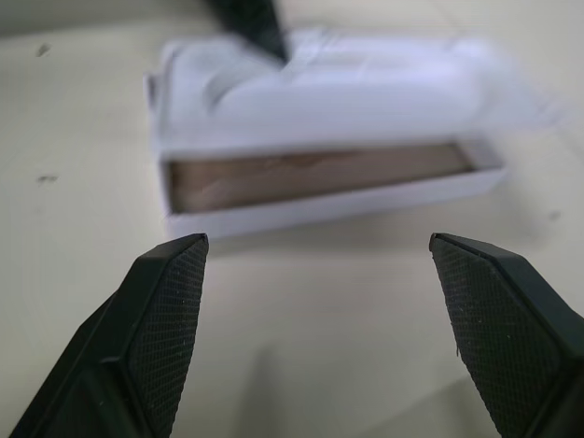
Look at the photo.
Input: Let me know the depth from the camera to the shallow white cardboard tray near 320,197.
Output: roughly 0.181 meters
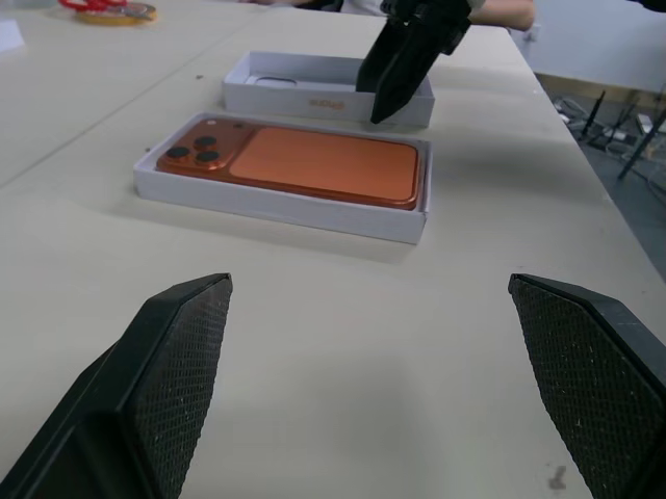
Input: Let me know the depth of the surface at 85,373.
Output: roughly 0.062 meters
